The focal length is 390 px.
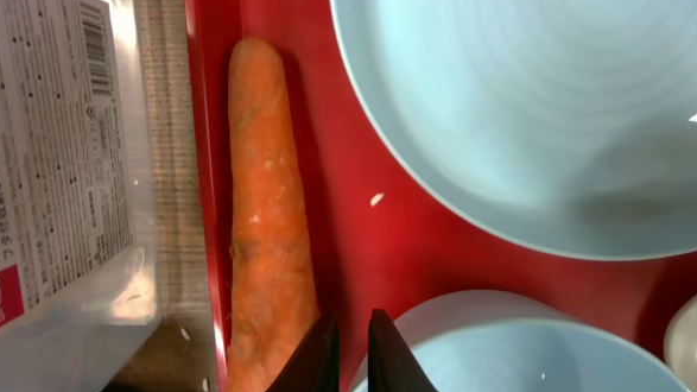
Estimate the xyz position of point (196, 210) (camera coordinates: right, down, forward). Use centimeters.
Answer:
(-6.1, 0.6, 15.7)

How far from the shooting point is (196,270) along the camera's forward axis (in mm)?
161

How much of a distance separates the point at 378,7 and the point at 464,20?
0.100 feet

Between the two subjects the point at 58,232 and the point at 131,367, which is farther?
the point at 131,367

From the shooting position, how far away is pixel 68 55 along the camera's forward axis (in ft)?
0.336

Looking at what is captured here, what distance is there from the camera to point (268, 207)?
0.125m

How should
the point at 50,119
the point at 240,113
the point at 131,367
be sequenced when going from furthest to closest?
the point at 131,367
the point at 240,113
the point at 50,119

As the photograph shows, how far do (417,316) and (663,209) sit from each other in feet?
0.315

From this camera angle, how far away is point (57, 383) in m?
0.105

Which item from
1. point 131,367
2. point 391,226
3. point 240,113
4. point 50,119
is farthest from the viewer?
point 131,367

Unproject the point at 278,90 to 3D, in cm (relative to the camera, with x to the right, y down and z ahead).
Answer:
(-2.3, -3.5, 12.9)

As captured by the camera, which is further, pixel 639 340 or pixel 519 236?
pixel 639 340

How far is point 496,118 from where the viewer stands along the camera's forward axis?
0.448ft

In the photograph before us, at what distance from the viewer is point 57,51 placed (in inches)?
3.89

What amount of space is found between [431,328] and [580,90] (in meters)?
0.099

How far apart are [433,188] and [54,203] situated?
105mm

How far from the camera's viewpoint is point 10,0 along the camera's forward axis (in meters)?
0.085

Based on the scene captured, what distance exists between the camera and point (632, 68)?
0.427 ft

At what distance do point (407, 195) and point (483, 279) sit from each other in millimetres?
45

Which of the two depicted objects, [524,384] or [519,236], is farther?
[524,384]

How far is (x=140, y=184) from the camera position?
0.154m

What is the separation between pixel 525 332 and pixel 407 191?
0.070 meters

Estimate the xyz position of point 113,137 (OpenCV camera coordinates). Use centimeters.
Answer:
(-7.3, -1.8, 12.1)
